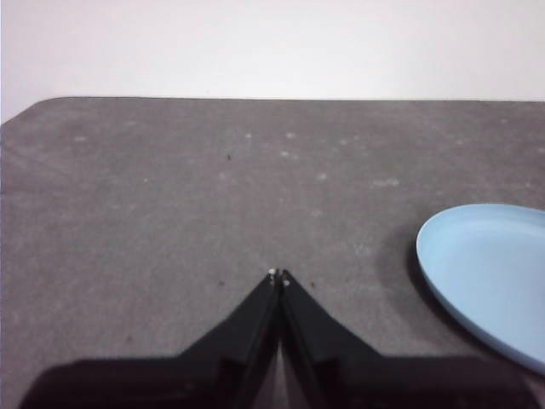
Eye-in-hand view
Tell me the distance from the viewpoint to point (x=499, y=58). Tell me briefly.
Looking through the camera, point (x=499, y=58) is about 76.7 centimeters away.
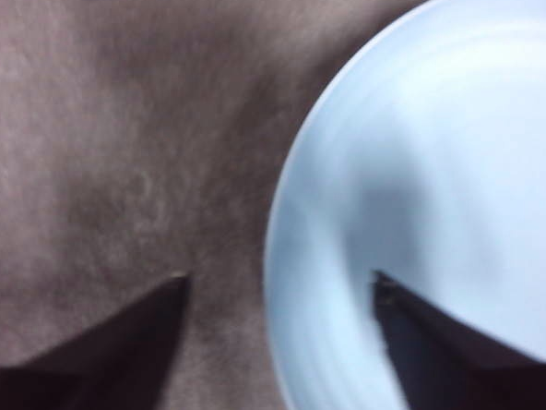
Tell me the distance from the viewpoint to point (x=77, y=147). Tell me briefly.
Looking through the camera, point (x=77, y=147) is about 16.0 centimeters away.
